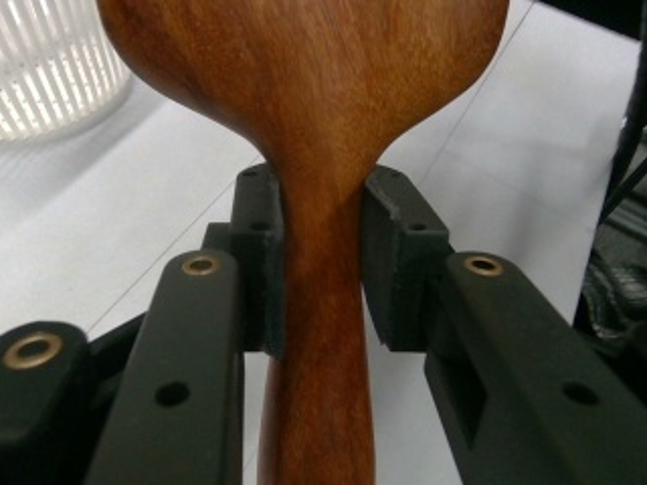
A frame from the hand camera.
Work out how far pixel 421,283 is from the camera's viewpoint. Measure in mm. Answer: Around 89mm.
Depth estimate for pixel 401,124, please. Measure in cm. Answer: Around 11.3cm.
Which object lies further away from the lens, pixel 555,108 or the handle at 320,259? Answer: Pixel 555,108.
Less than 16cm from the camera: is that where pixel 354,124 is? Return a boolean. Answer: True
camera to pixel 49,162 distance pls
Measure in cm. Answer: Around 23.2cm.
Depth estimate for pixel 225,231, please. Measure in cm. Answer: Around 9.9cm.
